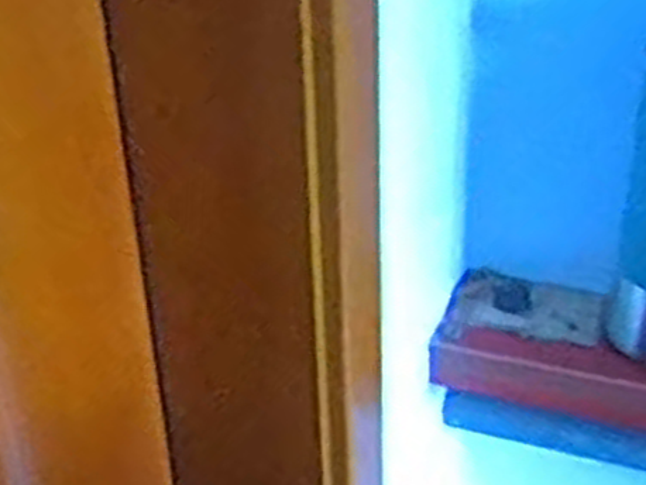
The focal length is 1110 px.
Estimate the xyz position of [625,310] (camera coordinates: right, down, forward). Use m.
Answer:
(0.219, 0.050, 0.799)

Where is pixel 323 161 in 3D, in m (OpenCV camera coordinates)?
(0.000, -0.038, 0.528)

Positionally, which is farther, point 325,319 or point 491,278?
point 491,278

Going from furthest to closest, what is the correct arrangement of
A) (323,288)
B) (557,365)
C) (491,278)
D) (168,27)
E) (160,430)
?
(491,278)
(557,365)
(160,430)
(323,288)
(168,27)

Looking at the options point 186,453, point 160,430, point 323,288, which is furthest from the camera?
point 186,453

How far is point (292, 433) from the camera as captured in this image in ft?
2.272

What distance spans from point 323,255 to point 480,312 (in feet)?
1.058

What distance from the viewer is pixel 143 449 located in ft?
2.142

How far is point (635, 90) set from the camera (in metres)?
0.734

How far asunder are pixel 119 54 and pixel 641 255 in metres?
0.481

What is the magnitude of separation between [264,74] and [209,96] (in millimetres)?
37

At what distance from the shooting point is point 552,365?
2.614ft

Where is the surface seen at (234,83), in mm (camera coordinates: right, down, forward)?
(-40, -72, 514)

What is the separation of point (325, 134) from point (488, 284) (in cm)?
38.3

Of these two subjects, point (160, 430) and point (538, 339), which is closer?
point (160, 430)

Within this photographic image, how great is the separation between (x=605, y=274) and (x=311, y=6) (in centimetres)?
47.3

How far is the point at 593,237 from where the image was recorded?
2.849 ft

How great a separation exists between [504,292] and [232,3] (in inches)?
17.29

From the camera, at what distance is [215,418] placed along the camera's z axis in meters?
0.701

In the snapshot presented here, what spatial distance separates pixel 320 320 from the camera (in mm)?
577

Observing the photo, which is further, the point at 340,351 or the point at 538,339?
the point at 538,339

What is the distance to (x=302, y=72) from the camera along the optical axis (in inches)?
19.68

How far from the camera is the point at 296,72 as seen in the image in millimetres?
500
